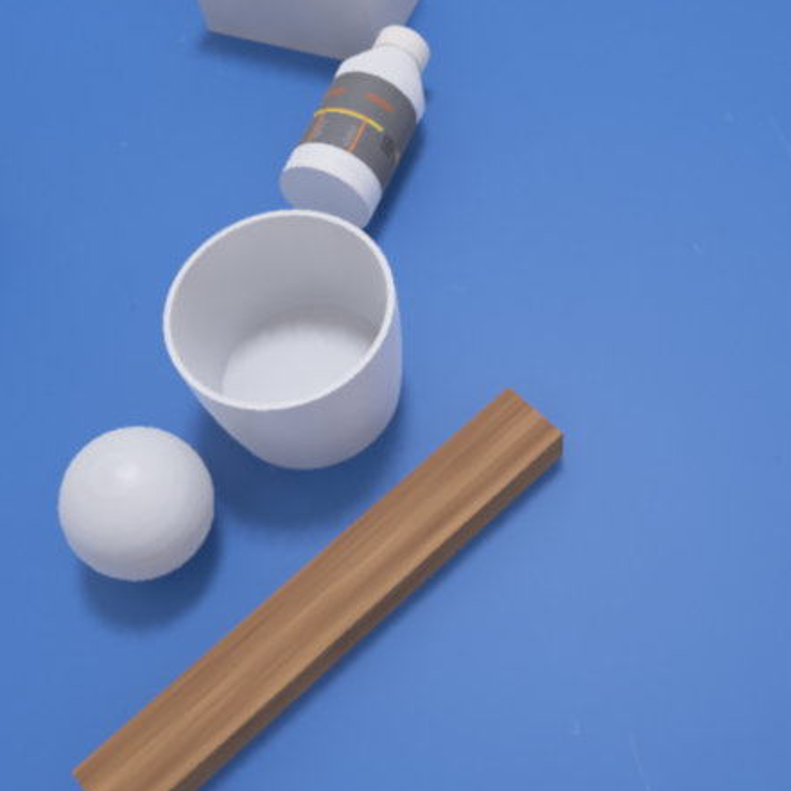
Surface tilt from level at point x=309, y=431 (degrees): 87°
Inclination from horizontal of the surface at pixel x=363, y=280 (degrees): 85°
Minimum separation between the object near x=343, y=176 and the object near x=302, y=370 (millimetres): 42 millimetres
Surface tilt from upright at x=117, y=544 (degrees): 36°
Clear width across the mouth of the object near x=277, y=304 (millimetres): 96 millimetres
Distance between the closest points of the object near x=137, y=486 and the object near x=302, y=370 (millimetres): 17 millimetres
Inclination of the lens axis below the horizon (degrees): 61°
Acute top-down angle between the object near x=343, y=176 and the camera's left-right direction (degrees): 68°
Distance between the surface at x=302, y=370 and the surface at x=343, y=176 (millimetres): 97 millimetres
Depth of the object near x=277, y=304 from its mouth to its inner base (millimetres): 67 millimetres
